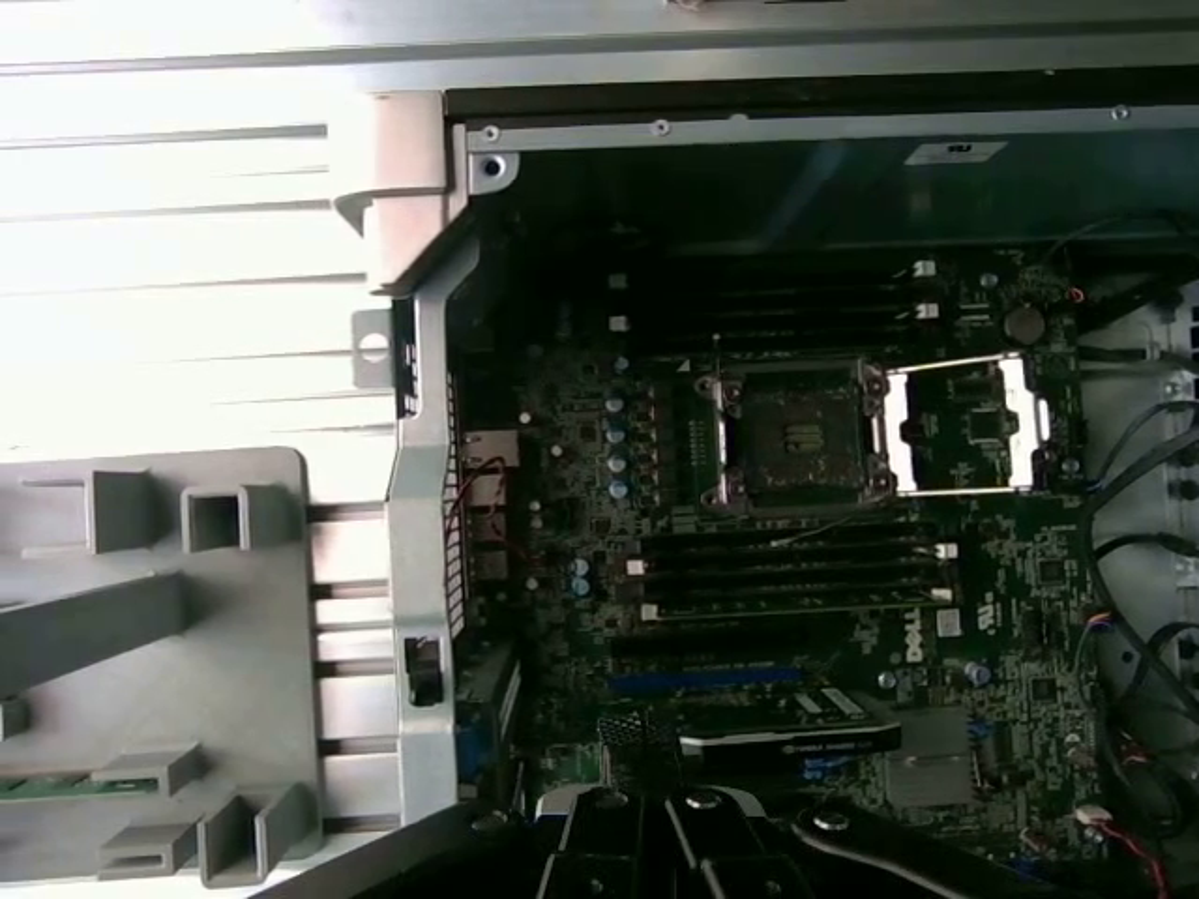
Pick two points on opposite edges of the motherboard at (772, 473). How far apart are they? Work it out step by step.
Real size ≈ 25.6 cm
Edge pixels: (765, 271), (785, 797)
Apparent size = √((785 - 765)² + (797 - 271)²) = 526 px
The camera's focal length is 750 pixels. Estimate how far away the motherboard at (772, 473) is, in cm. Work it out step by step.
Distance = focal length · real size / apparent size = 750 · 25.6 / 526 = 36.5 cm
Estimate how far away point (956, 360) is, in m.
0.36
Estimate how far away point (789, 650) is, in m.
0.36
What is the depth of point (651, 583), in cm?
35.4
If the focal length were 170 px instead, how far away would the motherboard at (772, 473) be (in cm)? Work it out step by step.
Distance = focal length · real size / apparent size = 170 · 25.6 / 526 = 8.3 cm
